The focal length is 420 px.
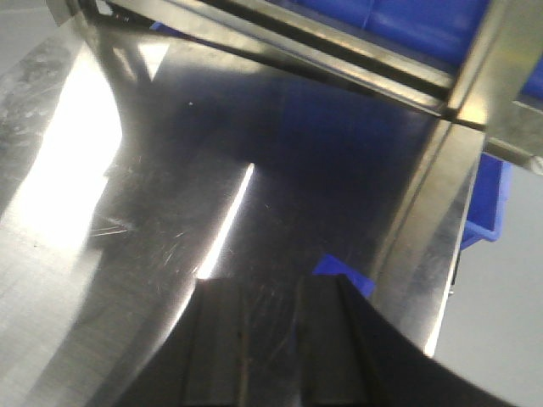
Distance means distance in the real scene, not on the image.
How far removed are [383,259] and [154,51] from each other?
16.55 inches

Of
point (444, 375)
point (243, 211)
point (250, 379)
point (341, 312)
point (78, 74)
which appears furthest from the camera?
point (78, 74)

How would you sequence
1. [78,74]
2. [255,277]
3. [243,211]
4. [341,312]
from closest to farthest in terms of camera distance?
[341,312] < [255,277] < [243,211] < [78,74]

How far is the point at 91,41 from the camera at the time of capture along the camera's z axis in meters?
0.601

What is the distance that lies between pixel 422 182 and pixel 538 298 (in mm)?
906

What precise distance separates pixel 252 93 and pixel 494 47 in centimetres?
27.9

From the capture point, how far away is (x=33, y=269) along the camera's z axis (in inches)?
15.22

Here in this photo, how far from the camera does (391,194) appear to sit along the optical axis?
460mm

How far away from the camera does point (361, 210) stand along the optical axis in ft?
1.459

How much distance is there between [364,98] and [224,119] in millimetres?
188

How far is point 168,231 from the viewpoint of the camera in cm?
41.8

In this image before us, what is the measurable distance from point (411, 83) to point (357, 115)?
8.4 centimetres

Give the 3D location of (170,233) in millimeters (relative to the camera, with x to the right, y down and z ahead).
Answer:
(-99, 44, 416)

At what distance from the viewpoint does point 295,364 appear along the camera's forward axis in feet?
1.062

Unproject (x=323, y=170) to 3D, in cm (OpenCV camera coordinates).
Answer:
(6.1, -2.2, 47.6)

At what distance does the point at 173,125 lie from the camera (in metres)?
0.508

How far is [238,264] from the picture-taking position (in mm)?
400

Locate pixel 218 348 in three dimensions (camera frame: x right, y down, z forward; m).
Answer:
(-0.010, 0.031, 0.083)

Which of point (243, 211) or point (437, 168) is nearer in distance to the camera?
point (243, 211)

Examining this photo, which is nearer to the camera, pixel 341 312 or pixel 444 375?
pixel 444 375

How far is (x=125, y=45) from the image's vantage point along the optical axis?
23.53 inches

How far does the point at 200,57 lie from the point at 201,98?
86 millimetres

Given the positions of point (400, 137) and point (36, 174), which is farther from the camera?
point (400, 137)
